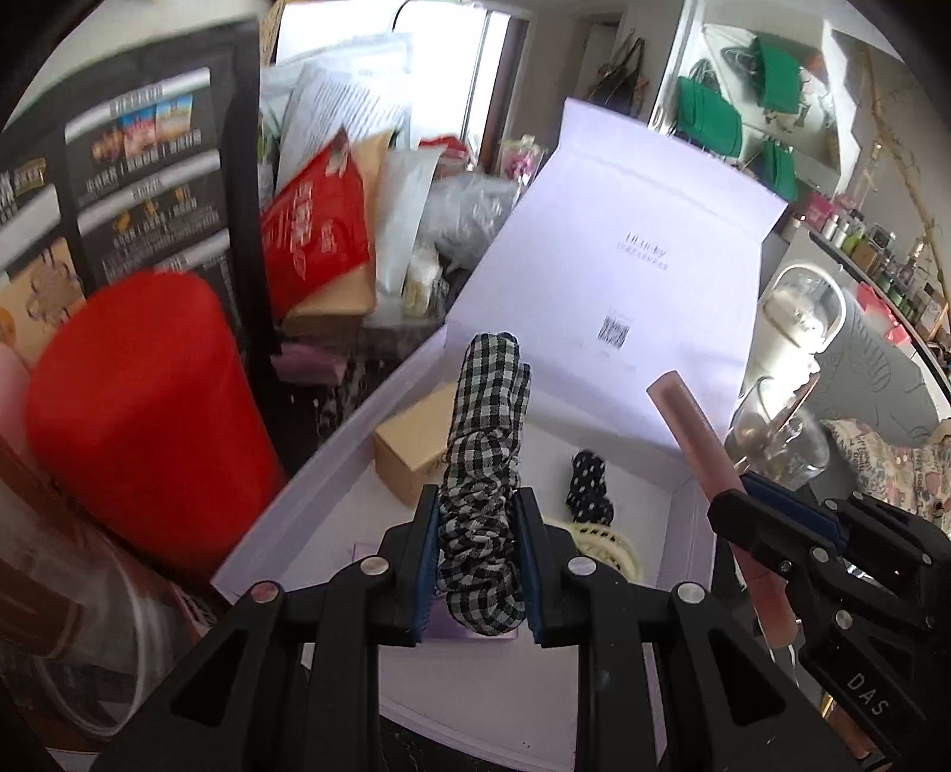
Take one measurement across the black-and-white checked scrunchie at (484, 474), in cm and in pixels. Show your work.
Physical size ~ 2.4 cm
Edge pixels: (441, 483), (518, 485)
Size in the image = sqrt((518 - 441)**2 + (485 - 483)**2) = 77 px
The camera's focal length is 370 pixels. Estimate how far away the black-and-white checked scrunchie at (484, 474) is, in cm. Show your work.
Distance = focal length * physical size / size in the image = 370 * 2.4 / 77 = 11.5 cm
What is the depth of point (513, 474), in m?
0.112
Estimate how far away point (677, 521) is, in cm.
22.8
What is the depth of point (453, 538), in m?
0.099
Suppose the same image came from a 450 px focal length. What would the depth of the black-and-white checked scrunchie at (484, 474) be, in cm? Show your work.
Distance = focal length * physical size / size in the image = 450 * 2.4 / 77 = 14.0 cm
